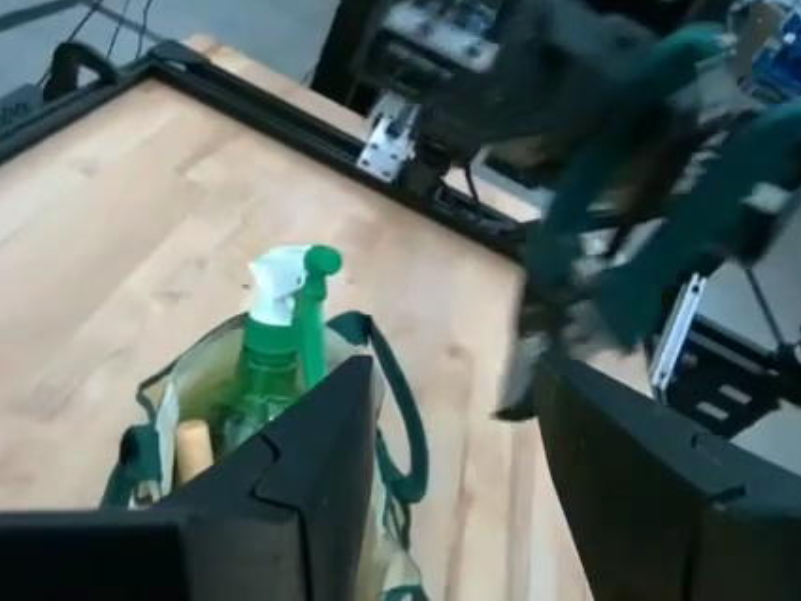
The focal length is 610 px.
**Figure out the distance from the fingertips to the green spray bottle seen at (x=283, y=355). Reply in plain English.**
Close to 9.4 inches.

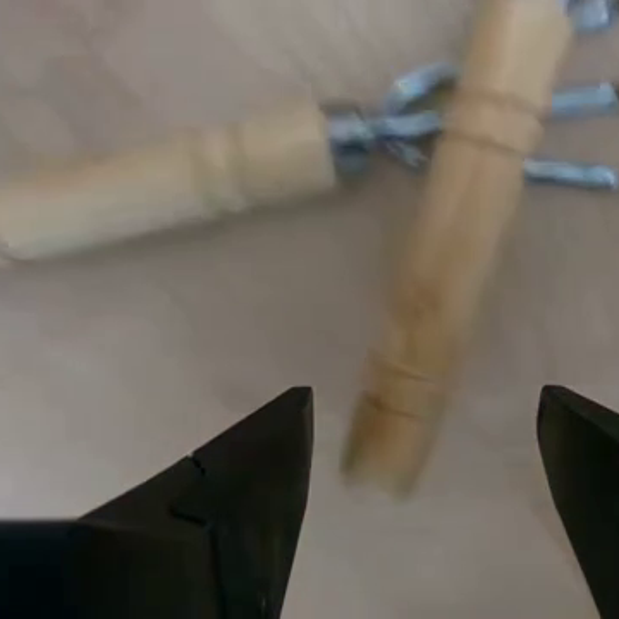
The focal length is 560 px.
**Figure out the distance from the fingertips to the light tan wooden handle seen at (x=525, y=31). Reply in plain English.**
Close to 2.9 inches.

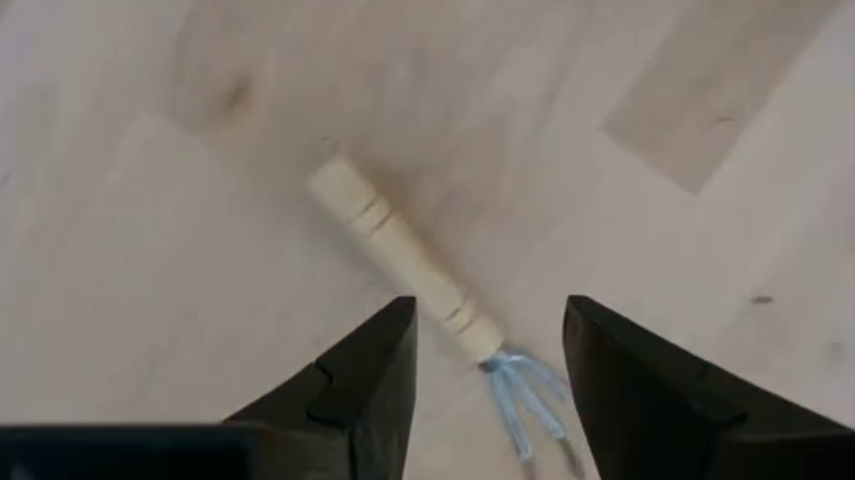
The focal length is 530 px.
**Figure out the distance from the fingertips to the pale round wooden tool handle seen at (x=348, y=195). Reply in plain English.**
Close to 3.8 inches.

